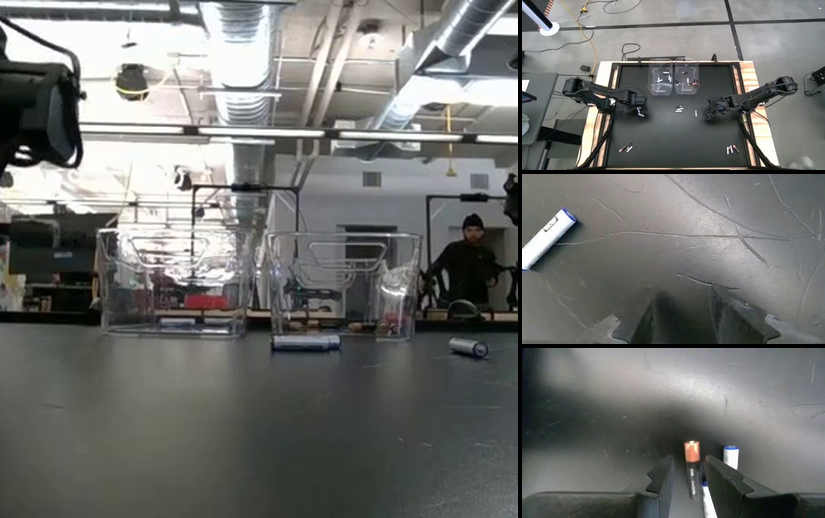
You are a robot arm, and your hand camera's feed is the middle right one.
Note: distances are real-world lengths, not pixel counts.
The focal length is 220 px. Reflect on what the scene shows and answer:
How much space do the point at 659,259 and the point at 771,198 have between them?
6.7cm

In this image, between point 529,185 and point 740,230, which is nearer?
point 740,230

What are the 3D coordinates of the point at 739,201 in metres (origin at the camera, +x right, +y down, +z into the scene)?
(0.035, -0.031, 0.121)

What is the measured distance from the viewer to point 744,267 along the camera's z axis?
0.380ft

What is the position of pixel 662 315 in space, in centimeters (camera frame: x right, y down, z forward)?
(-0.6, 3.0, 11.8)

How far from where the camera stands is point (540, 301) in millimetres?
127

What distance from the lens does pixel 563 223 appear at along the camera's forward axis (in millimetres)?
122

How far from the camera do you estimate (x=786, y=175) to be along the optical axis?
119 mm

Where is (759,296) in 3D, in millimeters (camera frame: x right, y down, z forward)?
(42, 19, 113)

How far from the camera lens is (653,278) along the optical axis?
121 mm

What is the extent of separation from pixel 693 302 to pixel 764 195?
0.067m

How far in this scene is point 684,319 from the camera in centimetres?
11.6

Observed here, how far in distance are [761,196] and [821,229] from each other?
33 millimetres

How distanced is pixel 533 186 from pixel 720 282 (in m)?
0.131

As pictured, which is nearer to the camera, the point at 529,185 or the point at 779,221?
the point at 779,221

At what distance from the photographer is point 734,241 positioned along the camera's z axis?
118 millimetres

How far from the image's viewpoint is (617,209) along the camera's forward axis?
0.423ft

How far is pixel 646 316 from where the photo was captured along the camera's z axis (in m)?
0.081

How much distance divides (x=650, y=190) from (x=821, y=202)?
0.291ft
